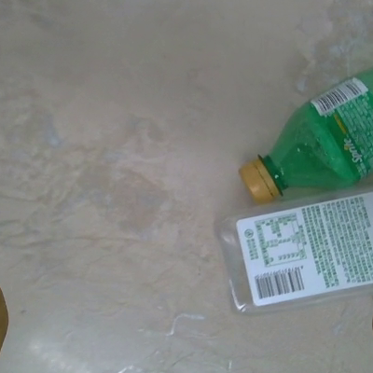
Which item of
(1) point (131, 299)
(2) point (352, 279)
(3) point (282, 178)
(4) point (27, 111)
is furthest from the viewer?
(4) point (27, 111)

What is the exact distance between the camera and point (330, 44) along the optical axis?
28.0 cm

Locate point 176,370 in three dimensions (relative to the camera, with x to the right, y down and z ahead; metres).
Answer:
(-0.007, 0.128, 0.259)

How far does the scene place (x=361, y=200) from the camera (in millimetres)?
222

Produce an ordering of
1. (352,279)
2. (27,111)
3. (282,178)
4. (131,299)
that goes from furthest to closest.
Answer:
(27,111), (131,299), (282,178), (352,279)

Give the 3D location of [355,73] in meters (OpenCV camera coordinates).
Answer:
(0.130, -0.087, 0.276)

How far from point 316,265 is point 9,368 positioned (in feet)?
0.747

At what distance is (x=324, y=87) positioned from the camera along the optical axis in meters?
0.276

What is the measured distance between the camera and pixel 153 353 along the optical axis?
0.262 metres

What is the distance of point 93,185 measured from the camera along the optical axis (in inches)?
11.06

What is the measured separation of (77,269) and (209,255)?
0.320 feet

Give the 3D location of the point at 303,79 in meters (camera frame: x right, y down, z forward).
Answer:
(0.090, -0.083, 0.279)

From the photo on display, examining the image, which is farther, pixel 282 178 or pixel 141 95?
pixel 141 95

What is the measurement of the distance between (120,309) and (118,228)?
0.058m

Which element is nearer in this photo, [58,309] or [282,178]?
[282,178]

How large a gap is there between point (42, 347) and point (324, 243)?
209 mm

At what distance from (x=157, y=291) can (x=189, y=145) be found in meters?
0.110

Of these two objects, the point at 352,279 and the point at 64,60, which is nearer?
the point at 352,279

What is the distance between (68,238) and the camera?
27.7 centimetres

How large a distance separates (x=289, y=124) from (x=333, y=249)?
0.275 feet

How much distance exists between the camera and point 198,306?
26.3 cm

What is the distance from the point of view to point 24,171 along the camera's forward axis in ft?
0.942

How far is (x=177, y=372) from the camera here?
259 mm
